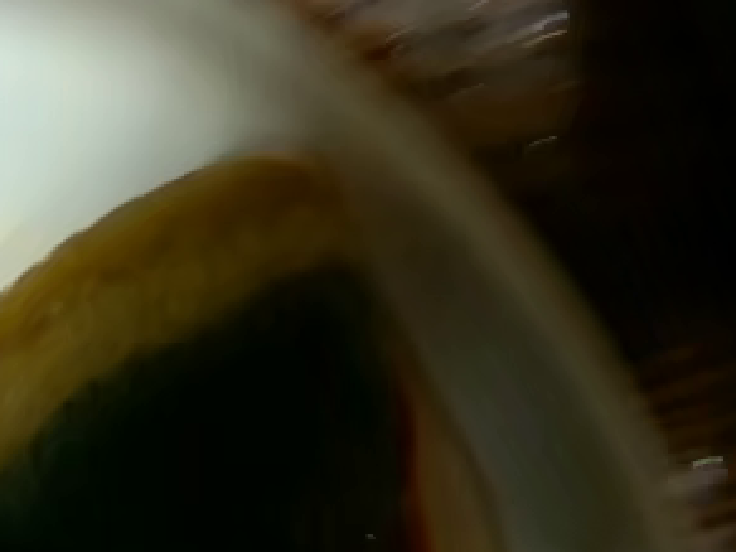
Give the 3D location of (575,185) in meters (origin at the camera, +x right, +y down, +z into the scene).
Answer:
(0.024, -0.011, 0.100)

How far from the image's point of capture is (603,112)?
98 millimetres

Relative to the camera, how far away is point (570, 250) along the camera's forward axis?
100 mm

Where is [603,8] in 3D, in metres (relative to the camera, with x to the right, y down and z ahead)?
(0.026, -0.030, 0.096)

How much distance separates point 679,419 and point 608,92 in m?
0.040

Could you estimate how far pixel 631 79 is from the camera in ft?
0.318

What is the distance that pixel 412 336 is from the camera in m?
0.096

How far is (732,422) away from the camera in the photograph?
102 millimetres

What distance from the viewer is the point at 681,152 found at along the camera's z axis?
98 millimetres

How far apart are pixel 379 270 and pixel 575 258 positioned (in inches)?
0.95

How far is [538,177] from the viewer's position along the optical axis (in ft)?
0.327

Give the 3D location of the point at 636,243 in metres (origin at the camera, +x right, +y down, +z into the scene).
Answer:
(0.032, -0.004, 0.100)

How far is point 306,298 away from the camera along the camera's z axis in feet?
0.309

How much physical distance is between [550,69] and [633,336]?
0.109 ft

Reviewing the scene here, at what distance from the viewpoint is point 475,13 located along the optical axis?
0.098m

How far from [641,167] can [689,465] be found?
37 mm

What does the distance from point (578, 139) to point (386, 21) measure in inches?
1.04
